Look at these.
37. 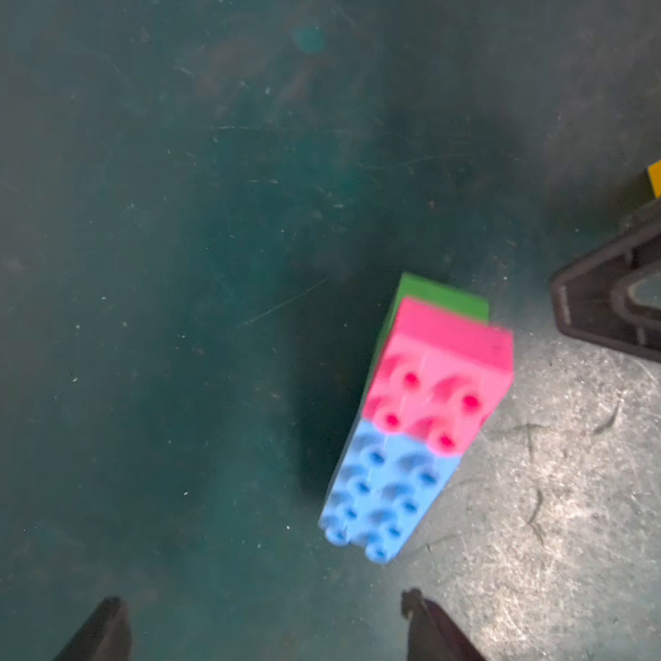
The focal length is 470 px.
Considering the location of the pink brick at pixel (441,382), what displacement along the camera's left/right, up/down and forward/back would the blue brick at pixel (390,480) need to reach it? right: 0.9 centimeters, up: 3.0 centimeters, back: 1.8 centimeters
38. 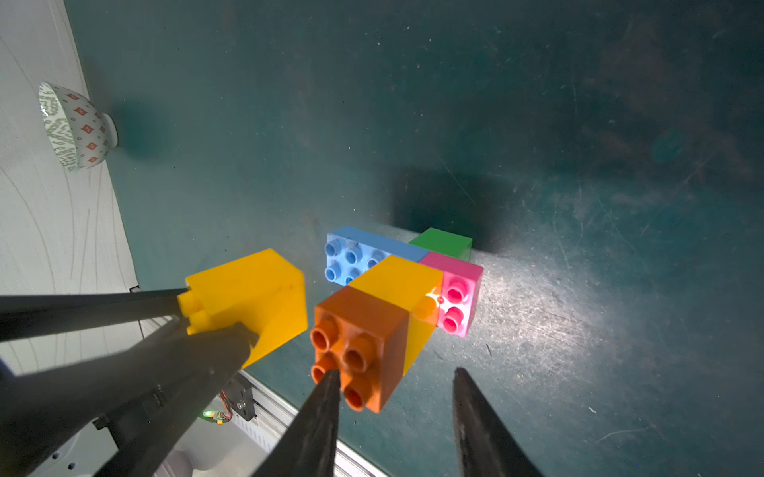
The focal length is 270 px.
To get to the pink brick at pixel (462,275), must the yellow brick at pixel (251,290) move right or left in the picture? right
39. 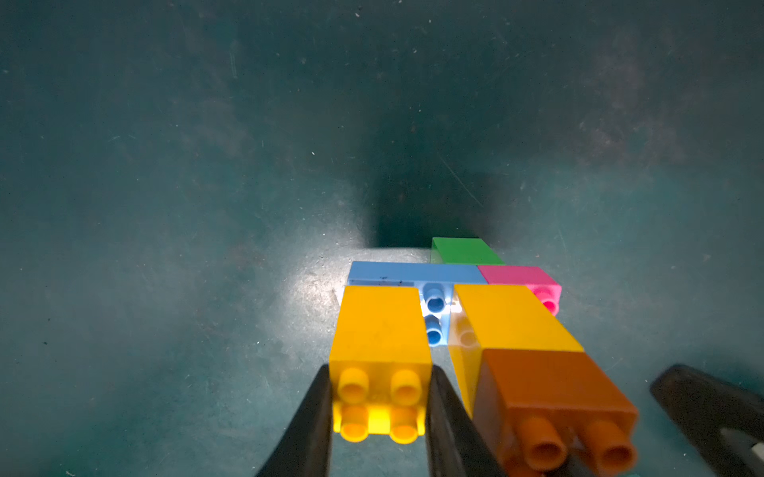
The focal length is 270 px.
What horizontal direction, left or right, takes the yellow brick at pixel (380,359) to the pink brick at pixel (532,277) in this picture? right
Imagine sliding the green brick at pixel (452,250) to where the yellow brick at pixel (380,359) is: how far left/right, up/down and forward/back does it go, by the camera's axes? left: 4.0 centimeters, down: 2.7 centimeters, back: 6.9 centimeters
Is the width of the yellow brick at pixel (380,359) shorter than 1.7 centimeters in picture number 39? no
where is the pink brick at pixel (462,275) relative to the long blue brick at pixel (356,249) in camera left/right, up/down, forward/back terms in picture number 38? right: 5.6 centimeters, down: 1.1 centimeters, back: 3.1 centimeters
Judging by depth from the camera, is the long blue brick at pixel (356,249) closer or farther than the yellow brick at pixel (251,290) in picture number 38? farther
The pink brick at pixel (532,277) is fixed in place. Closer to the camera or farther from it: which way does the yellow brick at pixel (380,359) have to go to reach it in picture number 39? farther
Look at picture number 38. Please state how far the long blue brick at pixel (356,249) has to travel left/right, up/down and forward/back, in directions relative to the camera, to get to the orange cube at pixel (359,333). right: 0.9 centimeters, down: 2.4 centimeters, back: 7.1 centimeters
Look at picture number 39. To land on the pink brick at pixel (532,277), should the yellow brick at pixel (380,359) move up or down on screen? up
